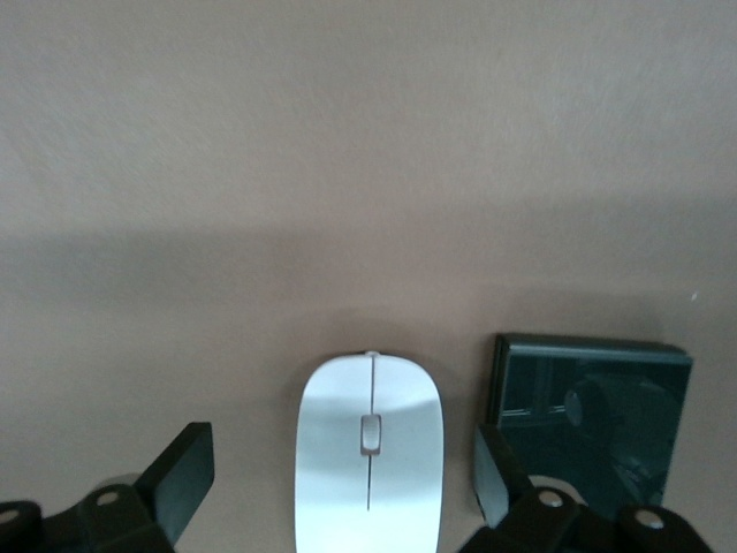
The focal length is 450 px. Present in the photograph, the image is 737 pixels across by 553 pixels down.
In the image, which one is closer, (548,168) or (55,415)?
(548,168)

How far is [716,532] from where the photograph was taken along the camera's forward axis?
0.647 ft

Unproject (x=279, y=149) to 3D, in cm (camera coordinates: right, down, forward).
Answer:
(-3.5, -5.0, 16.7)

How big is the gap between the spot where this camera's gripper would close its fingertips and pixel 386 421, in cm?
1.9

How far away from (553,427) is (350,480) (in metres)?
0.080

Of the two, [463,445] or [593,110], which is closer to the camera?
[593,110]

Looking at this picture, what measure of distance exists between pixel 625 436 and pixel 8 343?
25.1 cm

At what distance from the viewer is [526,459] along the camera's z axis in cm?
17.2

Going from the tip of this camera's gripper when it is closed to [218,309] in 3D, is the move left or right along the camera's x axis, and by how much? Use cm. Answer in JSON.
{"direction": "left", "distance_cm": 5.2}

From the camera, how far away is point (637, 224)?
0.563 feet

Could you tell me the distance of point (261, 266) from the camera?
176 millimetres

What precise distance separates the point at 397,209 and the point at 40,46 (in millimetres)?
142

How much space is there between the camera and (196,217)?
0.172m

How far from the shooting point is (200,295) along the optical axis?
178mm

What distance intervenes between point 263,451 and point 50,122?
15.4 cm

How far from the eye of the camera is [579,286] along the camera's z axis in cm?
17.7

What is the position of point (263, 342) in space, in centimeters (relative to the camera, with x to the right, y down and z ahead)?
(-4.4, 2.5, 18.2)

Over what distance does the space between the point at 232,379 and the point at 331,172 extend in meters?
0.094

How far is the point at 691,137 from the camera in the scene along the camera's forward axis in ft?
0.543

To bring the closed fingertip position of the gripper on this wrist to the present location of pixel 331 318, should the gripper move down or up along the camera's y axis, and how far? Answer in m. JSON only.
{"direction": "up", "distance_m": 0.047}

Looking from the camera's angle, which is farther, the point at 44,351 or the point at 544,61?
the point at 44,351

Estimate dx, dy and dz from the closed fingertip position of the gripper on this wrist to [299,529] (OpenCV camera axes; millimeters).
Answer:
(-18, 34, 8)

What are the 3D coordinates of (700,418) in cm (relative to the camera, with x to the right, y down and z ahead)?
(13.9, 5.8, 18.7)

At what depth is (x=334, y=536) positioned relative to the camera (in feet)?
0.561

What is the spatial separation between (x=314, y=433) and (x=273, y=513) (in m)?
0.060
